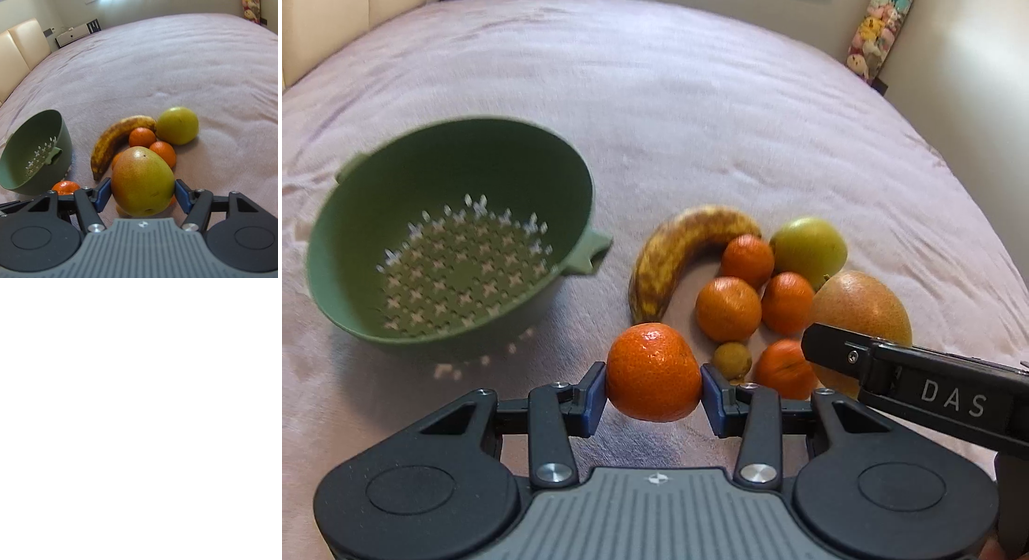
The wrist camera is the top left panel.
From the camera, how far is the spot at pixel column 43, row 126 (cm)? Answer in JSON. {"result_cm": 32.7}
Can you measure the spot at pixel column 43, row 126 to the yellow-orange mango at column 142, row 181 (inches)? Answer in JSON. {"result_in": 12.5}
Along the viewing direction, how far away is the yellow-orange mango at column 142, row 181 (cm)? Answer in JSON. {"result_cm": 11.1}
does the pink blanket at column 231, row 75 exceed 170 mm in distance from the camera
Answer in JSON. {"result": true}
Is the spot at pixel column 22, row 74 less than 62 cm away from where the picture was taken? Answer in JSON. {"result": false}
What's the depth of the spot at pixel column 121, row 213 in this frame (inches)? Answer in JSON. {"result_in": 7.7}
